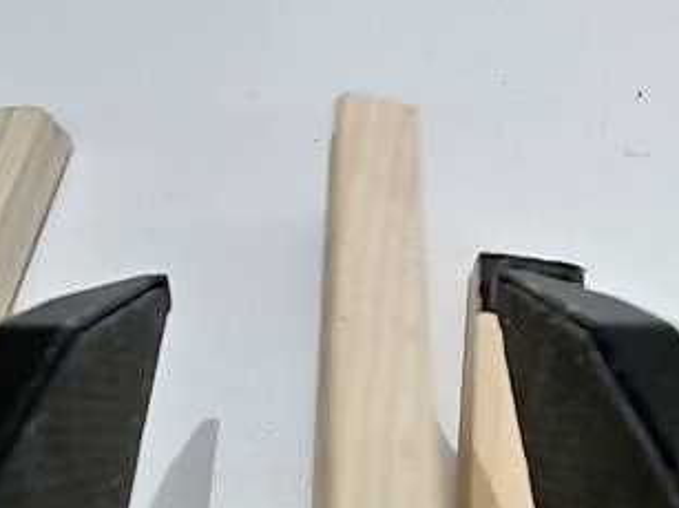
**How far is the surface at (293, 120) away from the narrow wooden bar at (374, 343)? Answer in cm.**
about 7.8 centimetres

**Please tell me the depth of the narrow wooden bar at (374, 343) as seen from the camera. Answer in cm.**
about 14.7 centimetres

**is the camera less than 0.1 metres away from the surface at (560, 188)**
no

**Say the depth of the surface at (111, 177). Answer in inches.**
about 7.4 inches

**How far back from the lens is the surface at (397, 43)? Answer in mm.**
about 209 millimetres

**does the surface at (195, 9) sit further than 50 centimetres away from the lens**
no

